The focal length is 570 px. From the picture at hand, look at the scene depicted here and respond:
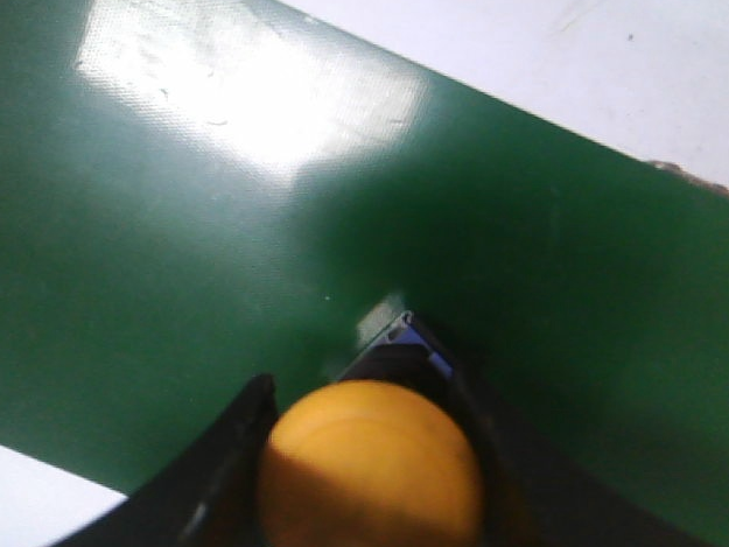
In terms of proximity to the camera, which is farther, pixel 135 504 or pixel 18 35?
pixel 18 35

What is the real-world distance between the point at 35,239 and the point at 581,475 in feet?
0.497

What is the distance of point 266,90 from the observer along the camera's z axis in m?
0.155

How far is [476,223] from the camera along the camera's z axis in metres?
0.160

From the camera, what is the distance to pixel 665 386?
0.545ft

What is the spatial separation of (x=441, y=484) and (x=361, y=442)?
13 mm

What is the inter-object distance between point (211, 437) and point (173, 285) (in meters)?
0.083

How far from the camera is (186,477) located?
7.8 centimetres

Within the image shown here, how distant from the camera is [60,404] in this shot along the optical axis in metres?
0.167

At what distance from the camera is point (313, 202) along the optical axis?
0.159 m

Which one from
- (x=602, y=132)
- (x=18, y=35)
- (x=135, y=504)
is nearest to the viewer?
(x=135, y=504)

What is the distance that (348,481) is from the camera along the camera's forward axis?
0.084 m

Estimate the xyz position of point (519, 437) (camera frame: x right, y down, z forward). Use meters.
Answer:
(0.023, 0.025, 0.087)

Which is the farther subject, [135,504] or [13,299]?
[13,299]

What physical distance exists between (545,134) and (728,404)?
3.68 inches

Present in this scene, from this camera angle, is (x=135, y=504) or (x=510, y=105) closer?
(x=135, y=504)

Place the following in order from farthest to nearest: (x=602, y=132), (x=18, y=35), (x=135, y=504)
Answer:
(x=602, y=132) → (x=18, y=35) → (x=135, y=504)

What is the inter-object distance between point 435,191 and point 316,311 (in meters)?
0.048

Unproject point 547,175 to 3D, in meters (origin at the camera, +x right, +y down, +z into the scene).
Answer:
(0.050, -0.027, 0.158)

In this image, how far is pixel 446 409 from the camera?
0.112 metres

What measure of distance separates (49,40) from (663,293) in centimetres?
18.2

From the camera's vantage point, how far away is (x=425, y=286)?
6.39 inches

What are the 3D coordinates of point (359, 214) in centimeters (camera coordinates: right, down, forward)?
(-0.1, -1.7, 16.0)
